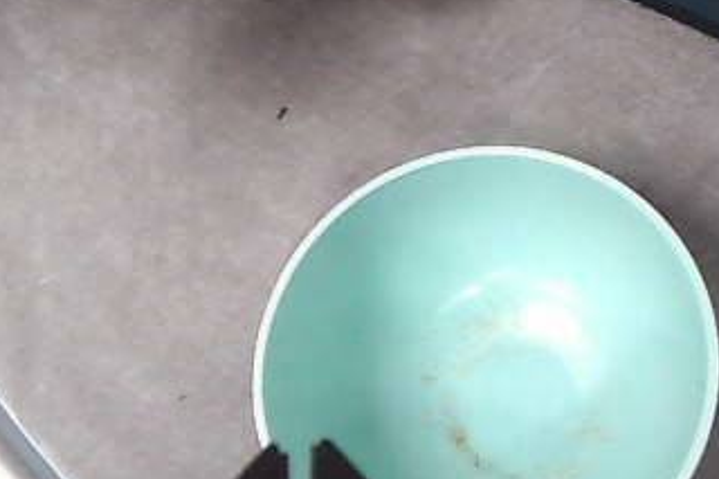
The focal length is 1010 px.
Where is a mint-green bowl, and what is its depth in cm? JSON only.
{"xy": [493, 324], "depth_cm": 31.2}
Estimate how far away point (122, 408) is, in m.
0.358
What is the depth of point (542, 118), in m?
0.336
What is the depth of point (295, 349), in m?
0.293
